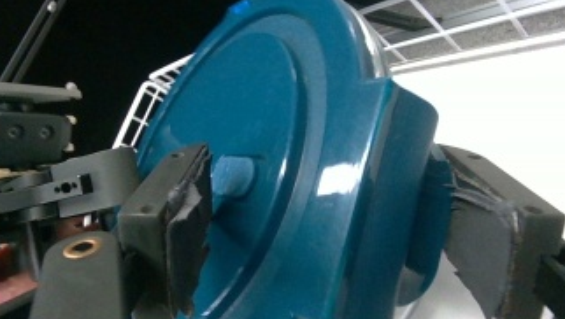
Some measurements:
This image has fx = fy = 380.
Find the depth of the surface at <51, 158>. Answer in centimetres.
22.8
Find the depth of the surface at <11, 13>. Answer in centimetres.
83.1
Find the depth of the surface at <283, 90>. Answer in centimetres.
9.9
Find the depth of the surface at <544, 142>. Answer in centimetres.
27.6
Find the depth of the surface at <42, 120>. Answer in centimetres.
21.7
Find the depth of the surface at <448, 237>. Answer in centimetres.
8.6
